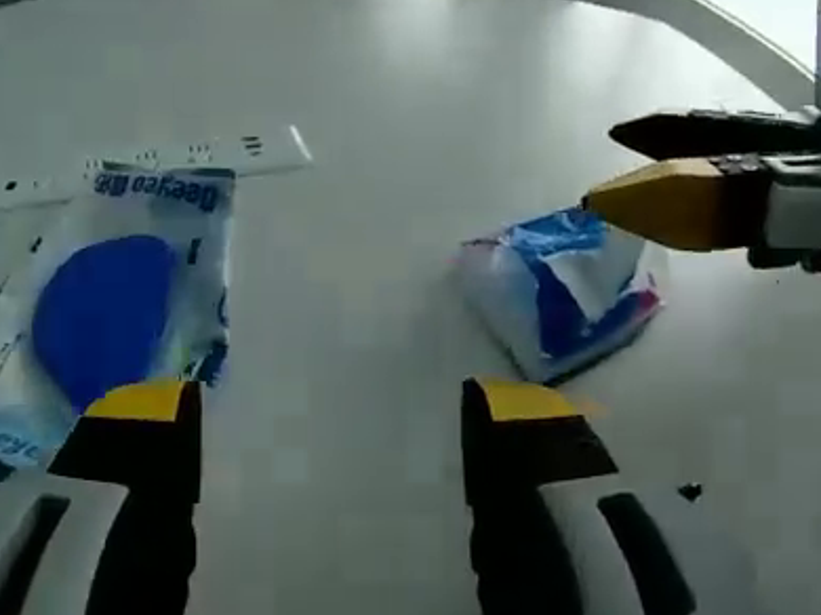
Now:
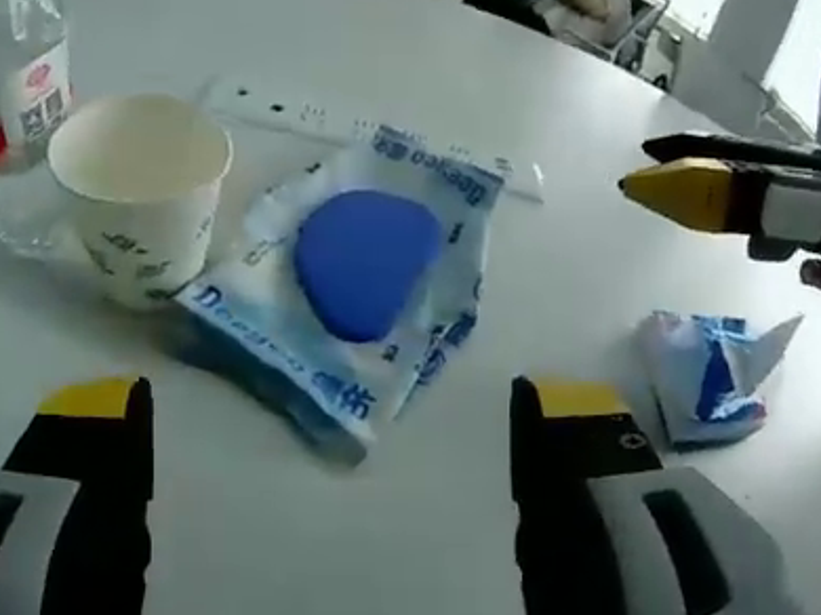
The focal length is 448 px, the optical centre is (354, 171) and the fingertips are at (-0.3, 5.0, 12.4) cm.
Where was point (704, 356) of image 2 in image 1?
[531, 287]
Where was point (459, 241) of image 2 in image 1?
[199, 259]
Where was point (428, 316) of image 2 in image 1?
[178, 357]
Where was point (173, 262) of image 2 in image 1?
out of view
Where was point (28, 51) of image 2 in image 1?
out of view
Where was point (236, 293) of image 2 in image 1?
out of view
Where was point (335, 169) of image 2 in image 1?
[58, 235]
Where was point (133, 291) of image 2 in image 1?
out of view
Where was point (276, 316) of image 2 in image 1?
[34, 416]
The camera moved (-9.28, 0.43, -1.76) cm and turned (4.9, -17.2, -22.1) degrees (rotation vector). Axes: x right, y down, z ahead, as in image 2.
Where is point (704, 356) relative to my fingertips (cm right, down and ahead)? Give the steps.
In image 1: (531, 287)
Lens distortion: too large to triangulate
Depth by eye ≈ 21.0 cm
Right of the camera ≈ 23.4 cm
Down from the camera ≈ 12.3 cm
From the fingertips = (right, down, depth) - fingertips = (23.4, 12.3, 21.0) - (-0.3, 5.0, 12.4) = (23.7, 7.3, 8.6) cm
Would closing now pinch that exact spot? no
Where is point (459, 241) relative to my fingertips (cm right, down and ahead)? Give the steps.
In image 1: (199, 259)
Lens distortion: too large to triangulate
Depth by eye ≈ 24.9 cm
Right of the camera ≈ 6.1 cm
Down from the camera ≈ 4.0 cm
From the fingertips = (right, down, depth) - fingertips = (6.1, 4.0, 24.9) - (-0.3, 5.0, 12.4) = (6.4, -1.0, 12.5) cm
Would closing now pinch that exact spot? no
